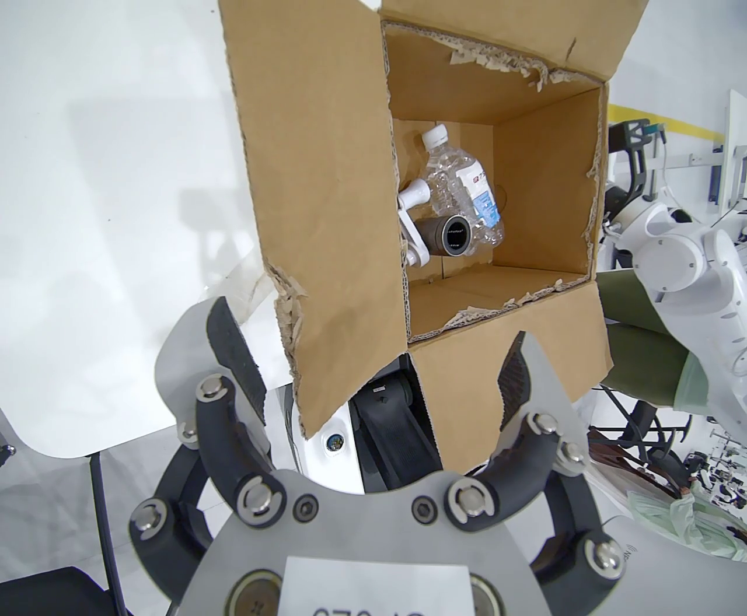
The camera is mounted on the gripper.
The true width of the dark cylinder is 2.3 inches.
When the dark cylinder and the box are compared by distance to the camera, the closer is the box.
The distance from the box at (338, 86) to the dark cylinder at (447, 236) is 9.5 inches.
